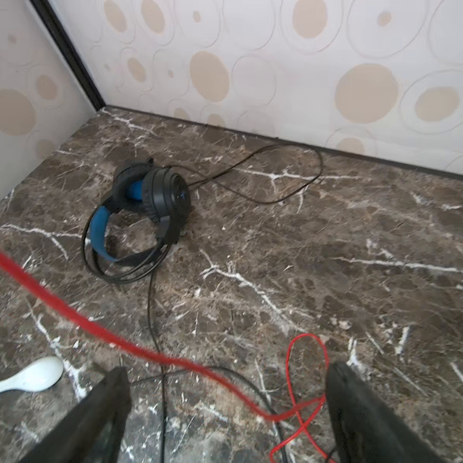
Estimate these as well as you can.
1. In the camera image, which side of the white spoon seen at column 41, row 375, right or left, is the one farther from the gripper?
left
2. For the black headphones seen at column 149, row 188 to switch to the other side of the gripper, must it move right or left in the camera's view?
right
3. If x increases rightward in the image, is the image x of the white spoon seen at column 41, row 375 minus the image x of the black headphones seen at column 149, row 188 positive or negative?
negative
4. Reading the photo as a north-up map, which of the white spoon seen at column 41, row 375 or the black headphones seen at column 149, row 188 would you reach first when walking in from its northern edge?
the black headphones
